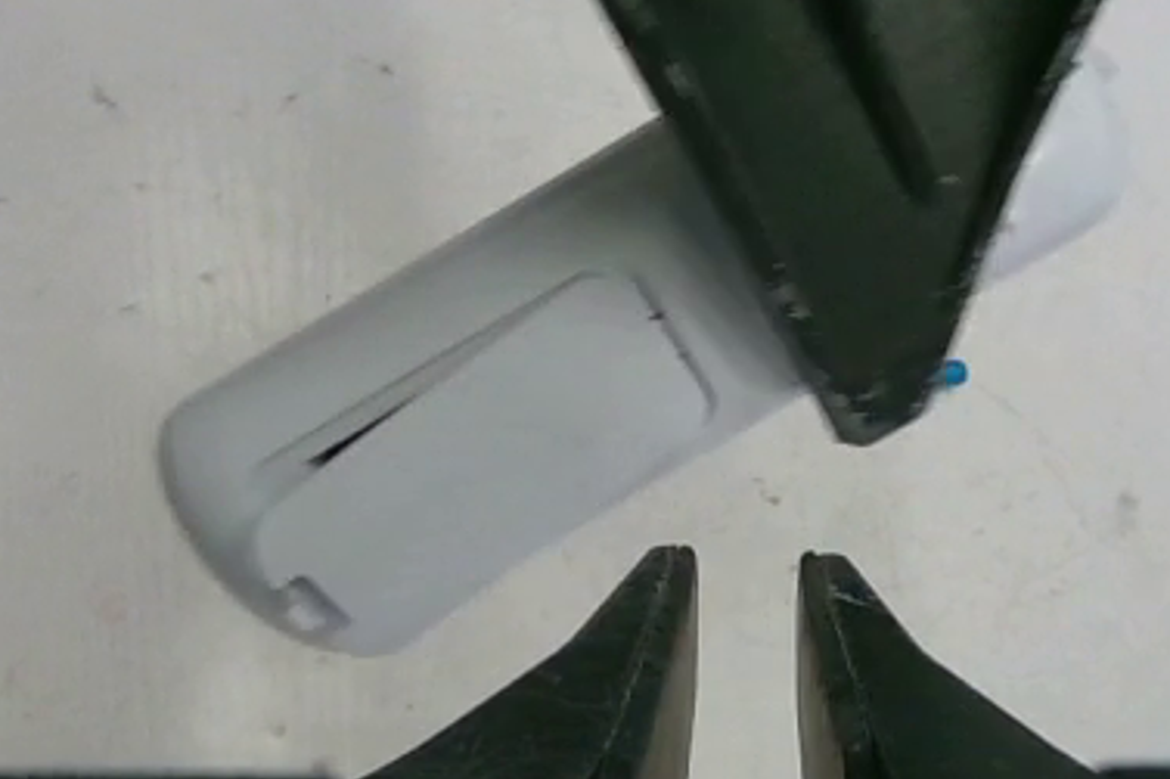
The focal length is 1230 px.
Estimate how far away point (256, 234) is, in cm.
34.0
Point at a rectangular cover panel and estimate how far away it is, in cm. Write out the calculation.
Position in the image: (510, 417)
Endpoints: (297, 587), (671, 336)
Apparent span = √((671 − 297)² + (587 − 336)²) = 450 px
Actual span ≈ 6.0 cm
Distance = focal length × actual span ÷ apparent span = 1230 × 6.0 ÷ 450 = 16.4 cm
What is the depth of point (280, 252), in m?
0.34
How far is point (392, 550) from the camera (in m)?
0.16
